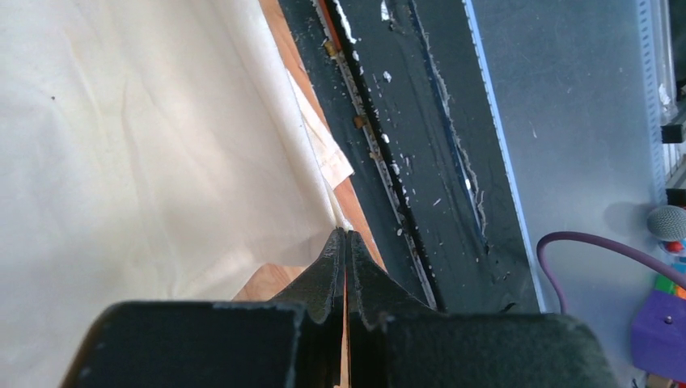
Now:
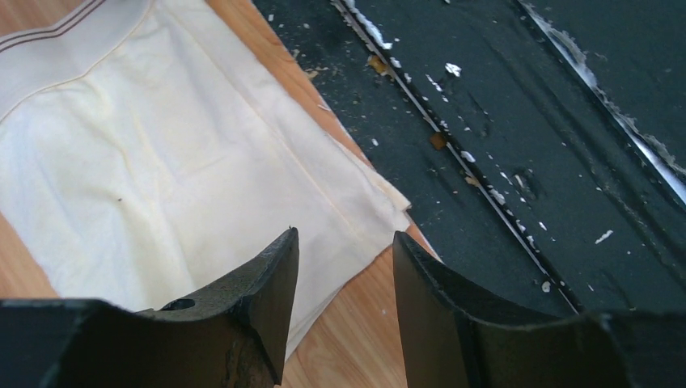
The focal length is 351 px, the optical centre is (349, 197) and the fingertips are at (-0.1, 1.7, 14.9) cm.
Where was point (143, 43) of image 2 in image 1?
out of view
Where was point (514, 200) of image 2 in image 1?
[404, 172]
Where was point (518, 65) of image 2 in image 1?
[418, 89]
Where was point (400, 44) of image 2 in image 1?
[361, 43]
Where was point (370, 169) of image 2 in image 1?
[330, 137]
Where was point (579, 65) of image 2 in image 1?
[444, 101]
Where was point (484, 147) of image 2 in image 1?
[394, 135]
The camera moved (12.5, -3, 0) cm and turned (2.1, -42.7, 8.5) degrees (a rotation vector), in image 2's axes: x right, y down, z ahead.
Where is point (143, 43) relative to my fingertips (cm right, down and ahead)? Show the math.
In image 1: out of view, so can't triangulate
Estimated depth ~ 19.6 cm
Right of the camera = (x - centre x) * depth / focal length = (143 - 349) * 19.6 / 351 = -11.5 cm
Down from the camera = (y - centre y) * depth / focal length = (43 - 197) * 19.6 / 351 = -8.6 cm
From the fingertips = (right, down, depth) - fingertips = (-11.5, -8.6, 19.6) - (-0.1, 1.7, 14.9) = (-11.4, -10.3, 4.7) cm
Would the fingertips close on that exact spot? no
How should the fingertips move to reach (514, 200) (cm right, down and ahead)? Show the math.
In image 1: (404, 172)
Lens distortion: small
Without the rotation = (404, 172) rotated by (-2.1, 42.7, -8.5) degrees = (781, 135)
Shift in x = 781 - 514 = 267 px
Pixels from centre = 781 - 349 = 432 px
Depth = (focal length * move right - pixels from centre * move ahead) / shift = (351 * 12.5 - 432 * 0) / 267 = (4387.5 - 0) / 267 = 4387.5 / 267 = 16.4 cm
Right of the camera = (x - centre x) * depth / focal length = (514 - 349) * 16.4 / 351 = 7.7 cm
Down from the camera = (y - centre y) * depth / focal length = (200 - 197) * 16.4 / 351 = 0.1 cm
From the fingertips = (right, down, depth) - fingertips = (7.7, 0.1, 16.4) - (-0.1, 1.7, 14.9) = (7.8, -1.6, 1.5) cm
Would the fingertips close on that exact spot? no
